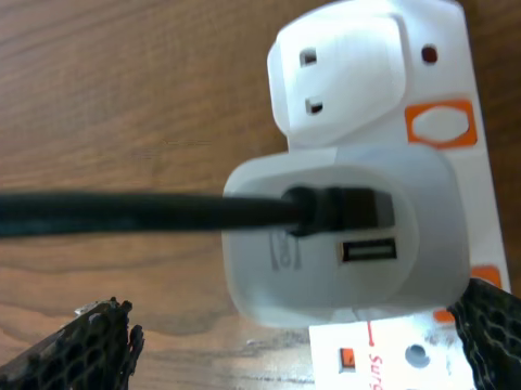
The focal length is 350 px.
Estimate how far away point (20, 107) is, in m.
0.24
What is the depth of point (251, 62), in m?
0.17
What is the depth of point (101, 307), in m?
0.09
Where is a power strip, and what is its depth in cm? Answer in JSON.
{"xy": [371, 69], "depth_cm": 12.0}
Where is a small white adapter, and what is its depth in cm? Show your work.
Location: (342, 276)
Edges: (224, 246), (464, 222)
Span in pixels = sqrt((464 - 224)**2 + (246 - 222)**2) = 241 px
Physical span ~ 6.6 cm
Distance from the camera = focal length * physical span / span in pixels = 350 * 6.6 / 241 = 9.6 cm
